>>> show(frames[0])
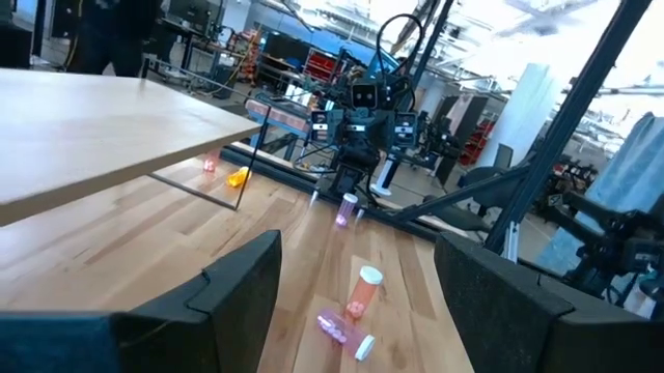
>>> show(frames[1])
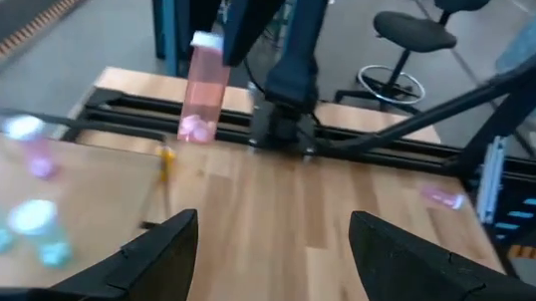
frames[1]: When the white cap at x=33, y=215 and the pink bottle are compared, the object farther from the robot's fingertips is the pink bottle.
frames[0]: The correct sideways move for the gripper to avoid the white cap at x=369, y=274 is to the left.
